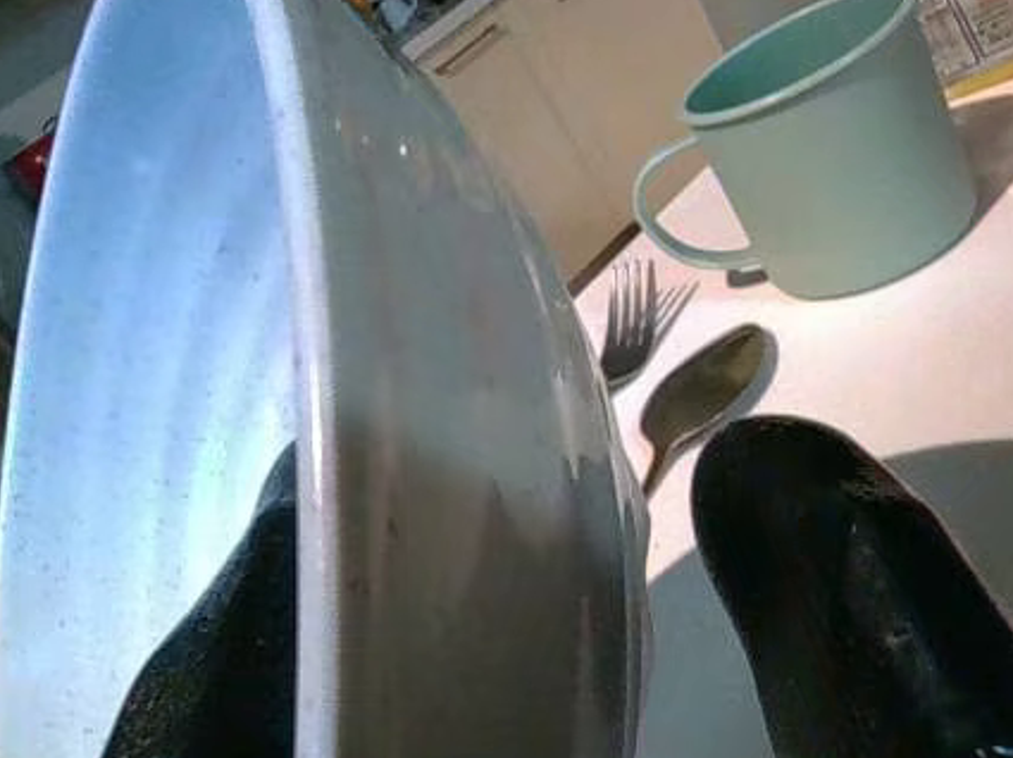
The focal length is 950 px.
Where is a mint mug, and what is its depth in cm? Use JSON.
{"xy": [828, 153], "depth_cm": 30.6}
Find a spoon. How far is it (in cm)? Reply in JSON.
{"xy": [697, 392], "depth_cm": 34.0}
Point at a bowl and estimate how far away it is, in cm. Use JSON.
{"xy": [163, 380], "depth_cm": 18.8}
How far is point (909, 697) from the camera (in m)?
0.06
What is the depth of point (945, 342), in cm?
29.0
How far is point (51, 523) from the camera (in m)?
0.19
